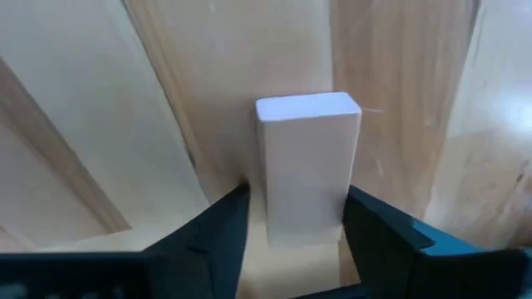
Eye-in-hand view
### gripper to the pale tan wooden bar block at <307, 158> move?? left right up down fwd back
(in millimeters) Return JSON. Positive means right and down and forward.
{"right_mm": 1, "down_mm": -24, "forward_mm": -19}

